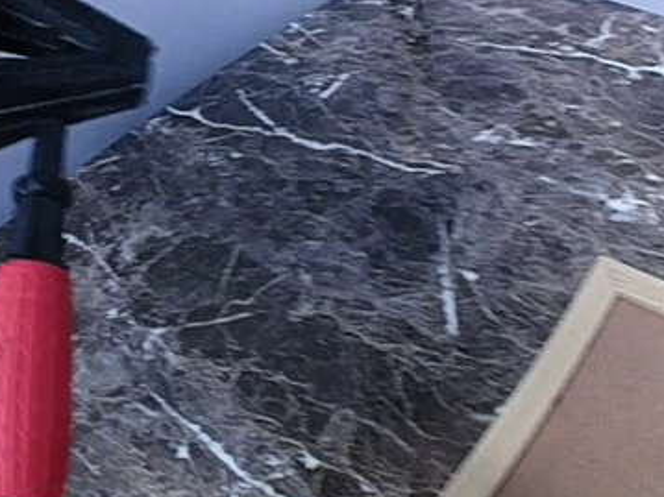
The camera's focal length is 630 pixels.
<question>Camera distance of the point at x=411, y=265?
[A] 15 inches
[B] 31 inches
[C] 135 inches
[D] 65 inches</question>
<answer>[A] 15 inches</answer>
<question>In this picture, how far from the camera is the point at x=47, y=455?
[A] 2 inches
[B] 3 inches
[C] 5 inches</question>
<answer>[C] 5 inches</answer>
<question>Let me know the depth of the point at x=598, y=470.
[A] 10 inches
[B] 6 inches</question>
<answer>[A] 10 inches</answer>
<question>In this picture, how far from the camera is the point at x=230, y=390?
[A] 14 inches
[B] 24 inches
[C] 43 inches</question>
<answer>[A] 14 inches</answer>
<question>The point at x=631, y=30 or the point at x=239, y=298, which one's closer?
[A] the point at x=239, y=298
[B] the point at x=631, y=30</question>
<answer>[A] the point at x=239, y=298</answer>
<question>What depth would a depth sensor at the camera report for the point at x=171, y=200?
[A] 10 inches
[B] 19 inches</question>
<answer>[B] 19 inches</answer>
